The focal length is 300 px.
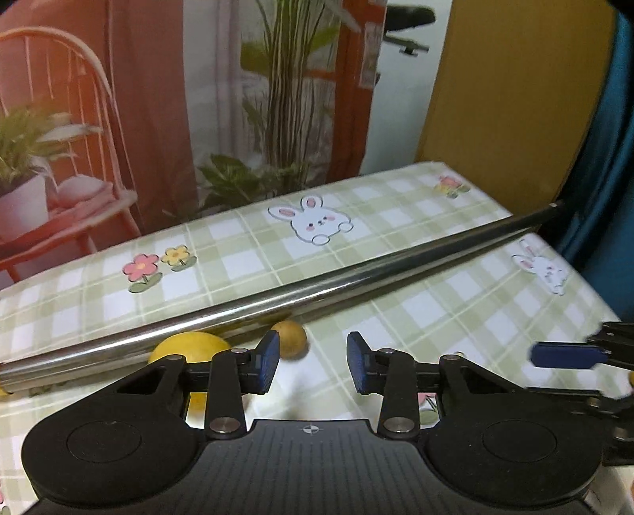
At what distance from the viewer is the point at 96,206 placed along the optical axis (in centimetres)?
38.6

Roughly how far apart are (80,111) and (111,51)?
94 millimetres

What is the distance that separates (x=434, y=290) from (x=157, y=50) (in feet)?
1.531

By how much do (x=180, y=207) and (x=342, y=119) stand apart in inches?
14.06

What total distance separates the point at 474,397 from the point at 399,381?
0.024 metres

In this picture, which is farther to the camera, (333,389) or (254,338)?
(254,338)

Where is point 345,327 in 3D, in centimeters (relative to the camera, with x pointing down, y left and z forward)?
(4.9, -2.7, 24.0)

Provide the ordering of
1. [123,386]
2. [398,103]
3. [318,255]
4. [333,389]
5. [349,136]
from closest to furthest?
[123,386] < [333,389] < [318,255] < [349,136] < [398,103]

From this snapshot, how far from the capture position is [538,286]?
289 mm

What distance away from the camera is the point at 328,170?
23.84 inches

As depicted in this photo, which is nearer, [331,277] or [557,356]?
[557,356]

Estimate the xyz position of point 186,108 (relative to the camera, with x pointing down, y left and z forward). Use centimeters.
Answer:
(-24.4, 19.3, 37.9)

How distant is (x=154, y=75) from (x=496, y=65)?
0.534 meters

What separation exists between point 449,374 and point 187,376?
0.087 m

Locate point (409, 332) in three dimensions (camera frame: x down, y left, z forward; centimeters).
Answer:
(5.5, -8.4, 24.1)

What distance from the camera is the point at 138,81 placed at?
0.304 metres

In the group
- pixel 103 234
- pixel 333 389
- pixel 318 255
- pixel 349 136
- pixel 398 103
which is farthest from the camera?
pixel 398 103

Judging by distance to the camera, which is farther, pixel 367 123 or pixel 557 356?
pixel 367 123

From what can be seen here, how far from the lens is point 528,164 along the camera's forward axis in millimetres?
410

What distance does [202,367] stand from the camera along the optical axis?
98 millimetres

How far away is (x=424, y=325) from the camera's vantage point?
24.6cm

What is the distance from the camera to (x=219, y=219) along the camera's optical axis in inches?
13.03

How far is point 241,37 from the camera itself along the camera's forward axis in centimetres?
33.9
